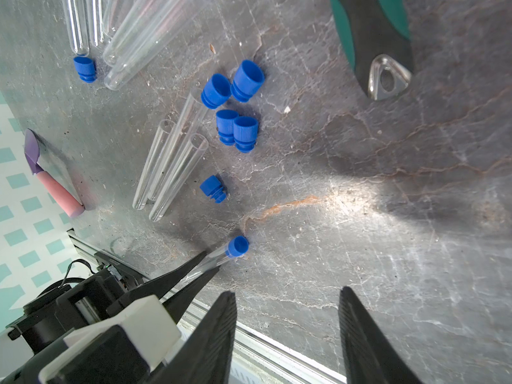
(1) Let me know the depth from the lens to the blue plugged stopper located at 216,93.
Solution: Estimated at 0.137 meters.
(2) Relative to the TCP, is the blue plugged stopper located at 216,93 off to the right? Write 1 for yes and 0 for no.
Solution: 0
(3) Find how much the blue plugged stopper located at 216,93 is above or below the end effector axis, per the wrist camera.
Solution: The blue plugged stopper located at 216,93 is 0.076 meters up.
